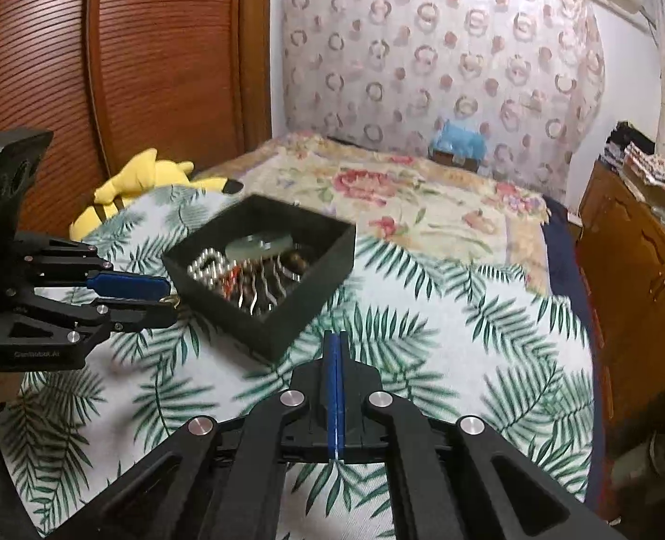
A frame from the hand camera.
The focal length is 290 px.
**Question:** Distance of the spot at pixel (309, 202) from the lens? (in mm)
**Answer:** 971 mm

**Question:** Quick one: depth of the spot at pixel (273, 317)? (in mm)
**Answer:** 188 mm

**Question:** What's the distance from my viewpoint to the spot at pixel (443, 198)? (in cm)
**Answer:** 103.8 cm

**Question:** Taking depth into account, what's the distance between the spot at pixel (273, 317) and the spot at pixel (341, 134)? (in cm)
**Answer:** 216.8 cm

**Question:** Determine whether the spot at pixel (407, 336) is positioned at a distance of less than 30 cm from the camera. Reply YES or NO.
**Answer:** YES

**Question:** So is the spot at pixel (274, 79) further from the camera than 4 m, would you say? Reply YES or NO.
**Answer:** NO

